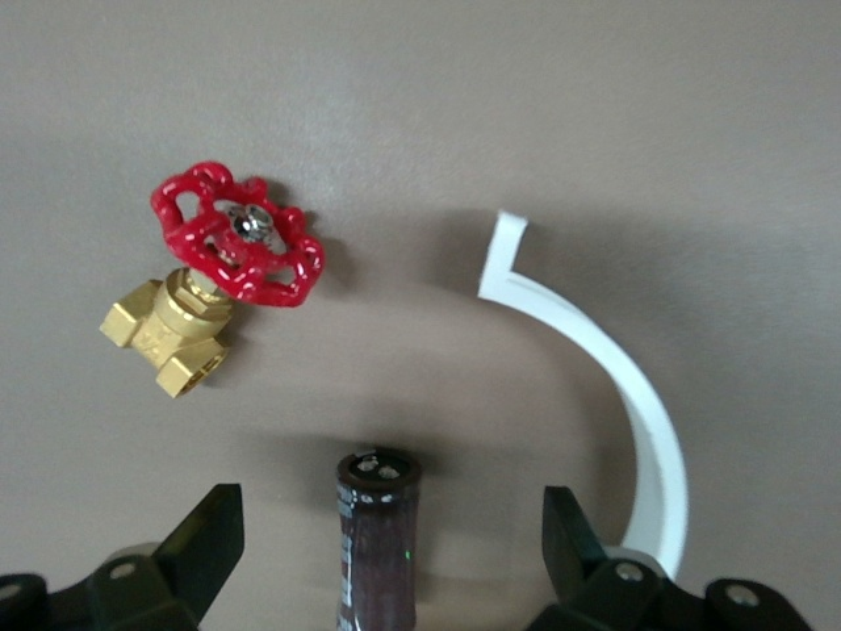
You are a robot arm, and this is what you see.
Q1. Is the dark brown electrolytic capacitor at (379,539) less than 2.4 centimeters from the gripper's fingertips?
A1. yep

